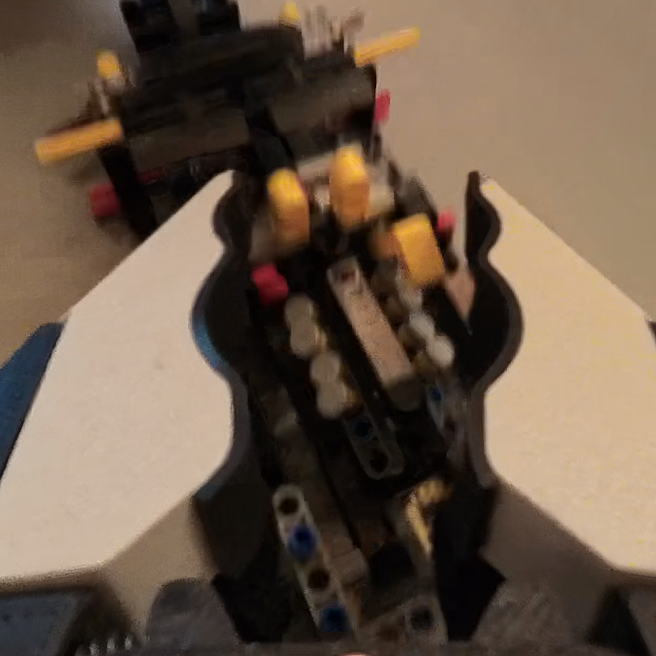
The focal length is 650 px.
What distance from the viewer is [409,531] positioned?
15.5 cm

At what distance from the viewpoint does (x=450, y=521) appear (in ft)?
0.526

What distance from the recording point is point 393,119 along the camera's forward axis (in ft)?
0.781

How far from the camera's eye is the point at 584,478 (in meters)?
0.072
